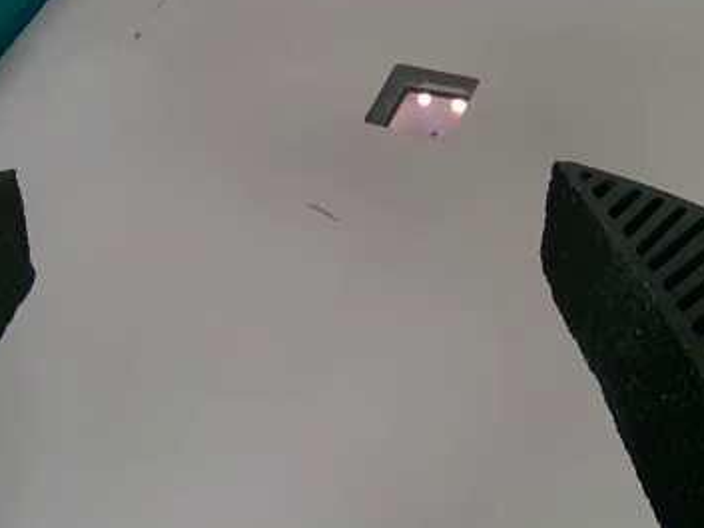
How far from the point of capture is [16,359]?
0.508 metres

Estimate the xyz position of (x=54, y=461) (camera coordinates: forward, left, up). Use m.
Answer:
(0.464, 0.174, -0.115)

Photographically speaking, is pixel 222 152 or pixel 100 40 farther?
pixel 100 40

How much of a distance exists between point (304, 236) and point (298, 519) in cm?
16.6

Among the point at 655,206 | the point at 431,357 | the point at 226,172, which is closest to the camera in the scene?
the point at 655,206

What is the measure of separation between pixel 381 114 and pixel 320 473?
23.1 centimetres

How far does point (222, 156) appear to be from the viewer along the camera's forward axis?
1.762 ft

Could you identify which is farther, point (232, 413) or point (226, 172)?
point (226, 172)

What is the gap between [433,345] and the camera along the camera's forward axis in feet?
1.406

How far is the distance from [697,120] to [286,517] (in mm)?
312

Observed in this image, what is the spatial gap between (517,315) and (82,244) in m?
0.301

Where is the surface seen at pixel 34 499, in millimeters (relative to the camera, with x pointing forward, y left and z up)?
(456, 182, -135)

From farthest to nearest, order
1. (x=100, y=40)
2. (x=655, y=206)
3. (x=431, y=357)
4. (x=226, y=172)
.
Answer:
(x=100, y=40)
(x=226, y=172)
(x=431, y=357)
(x=655, y=206)

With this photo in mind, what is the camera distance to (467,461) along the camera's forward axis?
1.298 ft

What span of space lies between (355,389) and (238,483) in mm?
79

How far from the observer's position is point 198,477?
17.06 inches

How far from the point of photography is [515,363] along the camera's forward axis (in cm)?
41.0

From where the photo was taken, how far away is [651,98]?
0.456m

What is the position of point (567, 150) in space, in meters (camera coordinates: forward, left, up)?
(0.457, -0.126, 0.067)

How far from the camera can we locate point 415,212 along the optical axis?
46.9 cm

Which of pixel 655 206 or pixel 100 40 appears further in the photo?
pixel 100 40

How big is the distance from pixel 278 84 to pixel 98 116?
0.150 metres

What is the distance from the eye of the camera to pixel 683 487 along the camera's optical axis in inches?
3.36
